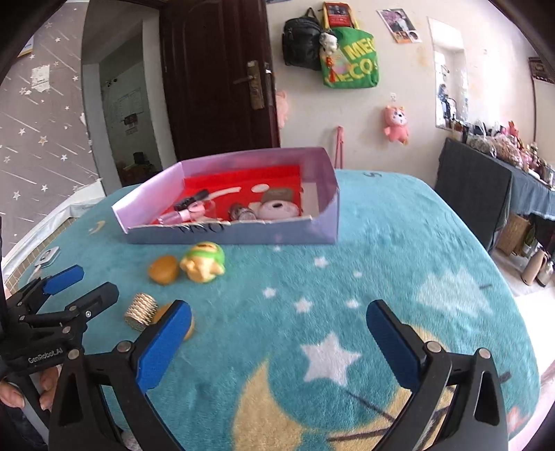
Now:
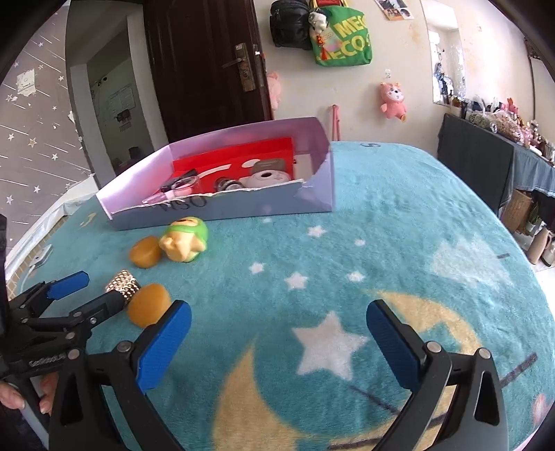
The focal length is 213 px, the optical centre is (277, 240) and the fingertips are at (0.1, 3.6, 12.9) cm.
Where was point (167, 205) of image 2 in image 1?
[186, 228]
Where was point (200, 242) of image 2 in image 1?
[219, 266]
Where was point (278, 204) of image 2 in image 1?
[288, 235]
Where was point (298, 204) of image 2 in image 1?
[305, 236]
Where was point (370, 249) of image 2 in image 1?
[366, 280]
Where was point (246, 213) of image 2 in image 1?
[258, 241]
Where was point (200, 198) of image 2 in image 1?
[219, 225]
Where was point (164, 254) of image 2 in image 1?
[184, 274]
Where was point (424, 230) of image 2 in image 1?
[414, 264]
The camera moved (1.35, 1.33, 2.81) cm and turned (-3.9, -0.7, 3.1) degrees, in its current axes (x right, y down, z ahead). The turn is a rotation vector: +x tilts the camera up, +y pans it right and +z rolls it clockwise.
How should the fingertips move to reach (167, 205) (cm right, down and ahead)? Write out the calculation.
Same point in image 1: (186, 228)
Lens distortion: too large to triangulate
Estimated depth ≈ 20.8 cm
Right of the camera ≈ -12.1 cm
Down from the camera ≈ -3.8 cm
From the fingertips = (right, down, depth) - fingertips = (-12.1, -3.8, 20.8) - (0.1, 3.6, 12.9) = (-12.2, -7.4, 7.9) cm
If I closed now, would that point be between the fingertips? no
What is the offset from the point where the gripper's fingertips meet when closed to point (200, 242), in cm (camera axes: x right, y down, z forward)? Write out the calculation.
Same point in image 1: (219, 266)
Lens distortion: too large to triangulate
Estimated depth ≈ 17.2 cm
Right of the camera ≈ -6.6 cm
Down from the camera ≈ 0.1 cm
From the fingertips = (right, down, depth) - fingertips = (-6.6, 0.1, 17.2) - (0.1, 3.6, 12.9) = (-6.7, -3.5, 4.3) cm
If I closed now, would that point be between the fingertips? no
